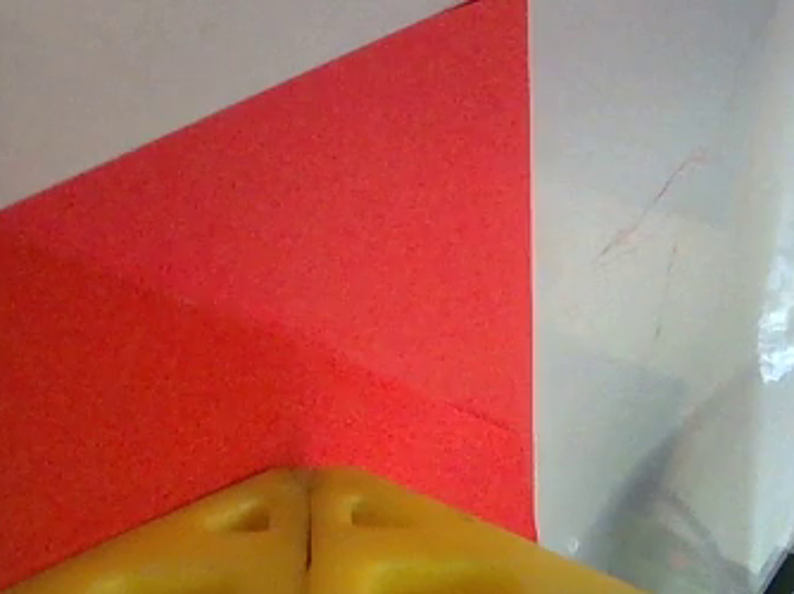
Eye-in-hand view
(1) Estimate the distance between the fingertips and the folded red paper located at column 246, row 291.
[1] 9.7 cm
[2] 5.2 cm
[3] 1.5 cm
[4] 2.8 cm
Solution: 4
